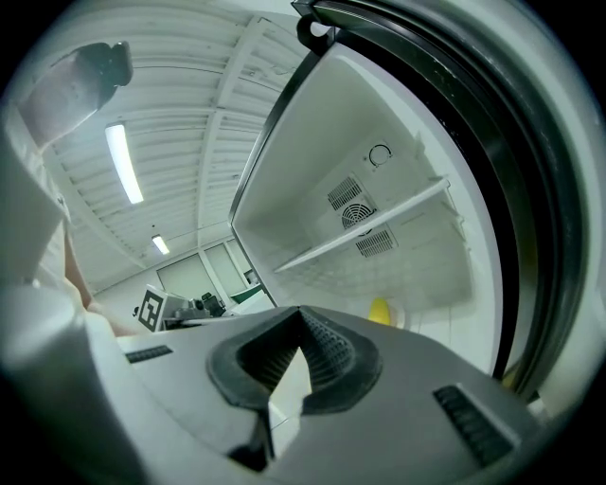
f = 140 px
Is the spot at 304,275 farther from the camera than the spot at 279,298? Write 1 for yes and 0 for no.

1

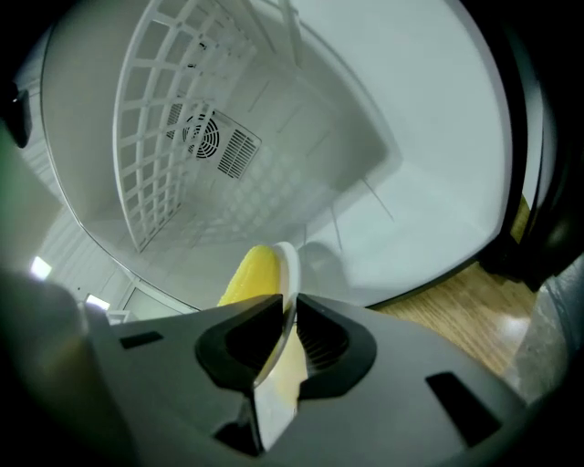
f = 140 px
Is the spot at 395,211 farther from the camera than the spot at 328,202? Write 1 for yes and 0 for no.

0

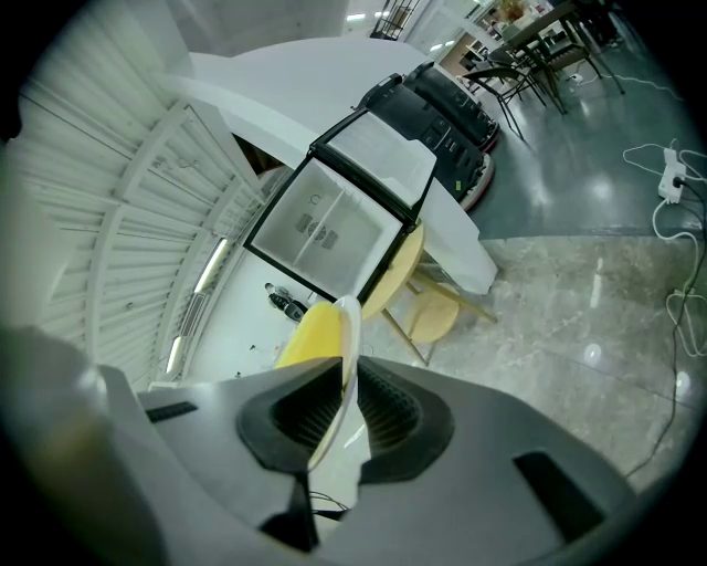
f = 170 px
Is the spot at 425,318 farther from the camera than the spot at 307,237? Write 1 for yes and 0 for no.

1

